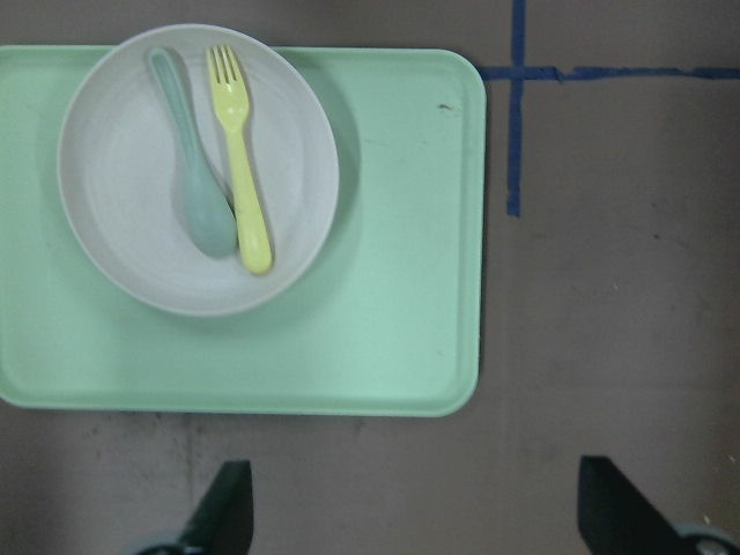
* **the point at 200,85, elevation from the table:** 0 millimetres
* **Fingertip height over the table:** 250 millimetres
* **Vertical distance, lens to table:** 404 millimetres
